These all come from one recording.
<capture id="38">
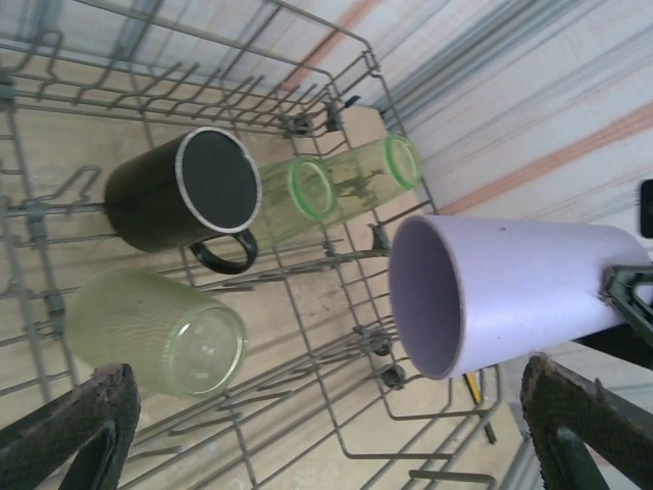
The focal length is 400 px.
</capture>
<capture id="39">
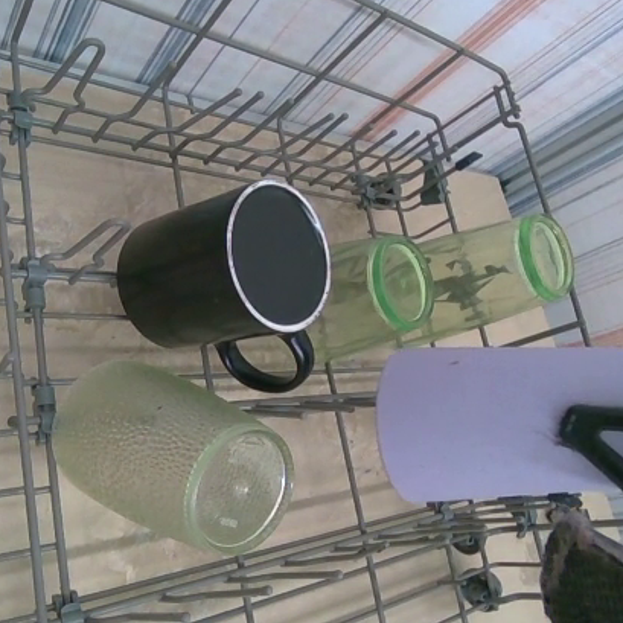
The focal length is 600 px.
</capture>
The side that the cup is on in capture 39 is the left.
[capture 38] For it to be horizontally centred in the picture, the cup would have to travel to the left.
